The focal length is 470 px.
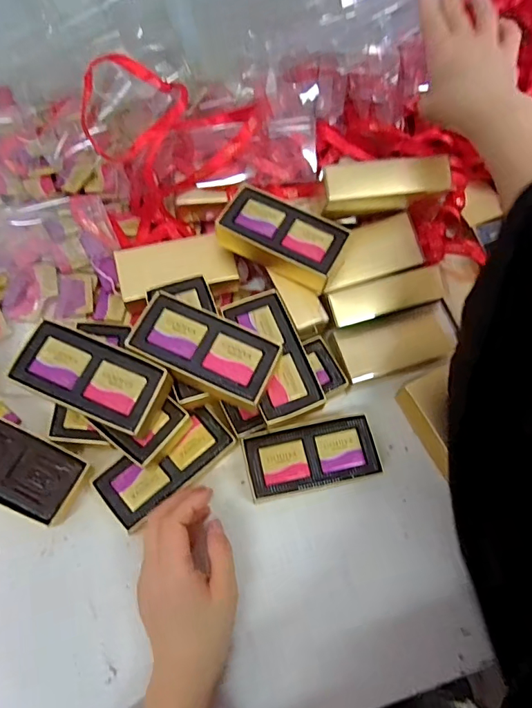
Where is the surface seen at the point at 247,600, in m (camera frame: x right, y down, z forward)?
(-0.015, 0.205, 0.386)

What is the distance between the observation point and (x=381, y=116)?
523 millimetres

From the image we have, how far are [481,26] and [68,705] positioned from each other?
0.649m

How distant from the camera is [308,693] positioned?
1.210ft

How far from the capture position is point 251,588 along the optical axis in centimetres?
39.0

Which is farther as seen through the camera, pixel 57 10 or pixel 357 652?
pixel 57 10

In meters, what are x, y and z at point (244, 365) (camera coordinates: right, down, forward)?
(-0.016, 0.009, 0.364)

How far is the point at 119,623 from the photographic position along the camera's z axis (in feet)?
1.229

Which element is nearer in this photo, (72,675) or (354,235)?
(72,675)

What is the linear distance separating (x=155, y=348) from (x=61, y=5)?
40.0cm

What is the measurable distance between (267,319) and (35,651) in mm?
325

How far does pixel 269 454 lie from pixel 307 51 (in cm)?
49.5

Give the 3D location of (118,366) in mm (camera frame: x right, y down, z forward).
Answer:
(-114, 10, 360)

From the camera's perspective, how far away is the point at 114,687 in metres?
0.357

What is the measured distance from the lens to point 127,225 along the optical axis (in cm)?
50.0

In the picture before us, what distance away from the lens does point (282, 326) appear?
1.354ft

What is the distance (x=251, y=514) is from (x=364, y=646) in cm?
14.0

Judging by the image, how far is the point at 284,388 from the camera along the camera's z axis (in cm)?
38.8

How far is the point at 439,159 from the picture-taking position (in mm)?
429

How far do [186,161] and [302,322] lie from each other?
216 mm
